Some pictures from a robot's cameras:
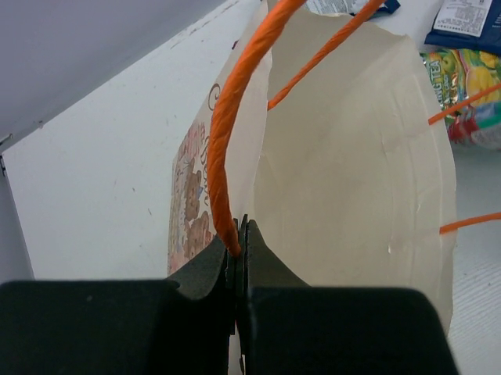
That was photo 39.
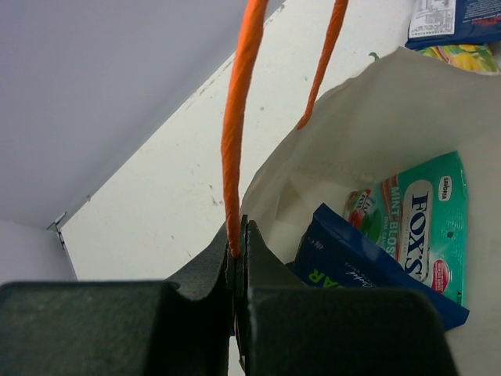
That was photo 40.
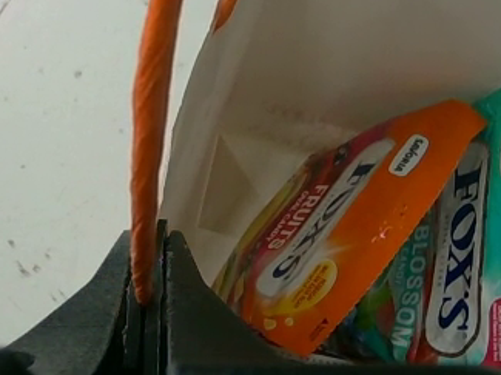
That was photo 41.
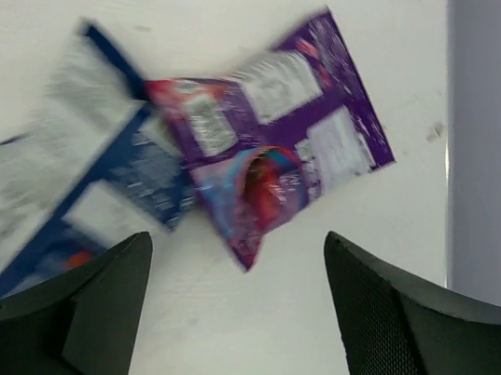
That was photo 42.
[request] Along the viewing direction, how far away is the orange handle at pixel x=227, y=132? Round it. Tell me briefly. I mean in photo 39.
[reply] The camera is 6 cm from the orange handle at pixel x=227, y=132.
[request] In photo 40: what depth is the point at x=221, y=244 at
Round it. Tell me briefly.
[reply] It's about 11 cm away.
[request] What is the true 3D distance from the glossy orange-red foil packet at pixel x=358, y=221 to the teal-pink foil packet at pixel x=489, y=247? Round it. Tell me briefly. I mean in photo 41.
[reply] Best guess: 5 cm.
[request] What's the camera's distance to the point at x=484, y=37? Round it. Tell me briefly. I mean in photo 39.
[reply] It's 37 cm away.
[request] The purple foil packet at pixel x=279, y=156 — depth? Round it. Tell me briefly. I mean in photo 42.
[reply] It's roughly 25 cm from the lens.
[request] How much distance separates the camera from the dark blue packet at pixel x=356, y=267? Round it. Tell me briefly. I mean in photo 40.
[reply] Roughly 25 cm.
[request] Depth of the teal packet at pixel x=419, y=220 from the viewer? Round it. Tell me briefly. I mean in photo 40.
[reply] Close to 28 cm.
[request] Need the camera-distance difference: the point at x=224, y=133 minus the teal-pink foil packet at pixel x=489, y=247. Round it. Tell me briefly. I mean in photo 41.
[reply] 13 cm farther.
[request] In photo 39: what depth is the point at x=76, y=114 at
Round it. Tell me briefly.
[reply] Somewhere near 54 cm.
